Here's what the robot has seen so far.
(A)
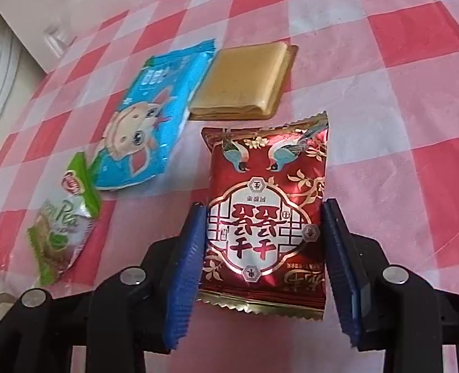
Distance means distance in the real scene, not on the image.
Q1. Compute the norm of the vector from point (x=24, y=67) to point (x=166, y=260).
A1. 692mm.

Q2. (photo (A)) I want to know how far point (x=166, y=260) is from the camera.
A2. 96mm.

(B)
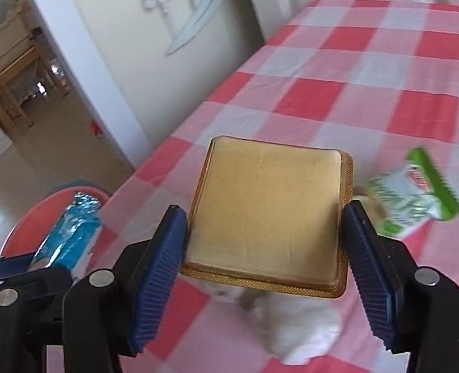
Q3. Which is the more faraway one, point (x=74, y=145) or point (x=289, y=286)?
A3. Point (x=74, y=145).

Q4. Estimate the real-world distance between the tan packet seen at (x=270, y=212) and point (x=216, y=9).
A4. 585mm.

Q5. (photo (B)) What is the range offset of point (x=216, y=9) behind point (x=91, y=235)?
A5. 392mm.

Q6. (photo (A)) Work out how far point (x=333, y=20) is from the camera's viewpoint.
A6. 208mm.

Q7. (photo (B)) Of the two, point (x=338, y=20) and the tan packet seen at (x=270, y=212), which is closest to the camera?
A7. The tan packet seen at (x=270, y=212).

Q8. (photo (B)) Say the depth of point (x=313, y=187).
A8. 128mm.

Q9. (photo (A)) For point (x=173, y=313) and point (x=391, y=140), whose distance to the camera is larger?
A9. Point (x=391, y=140).

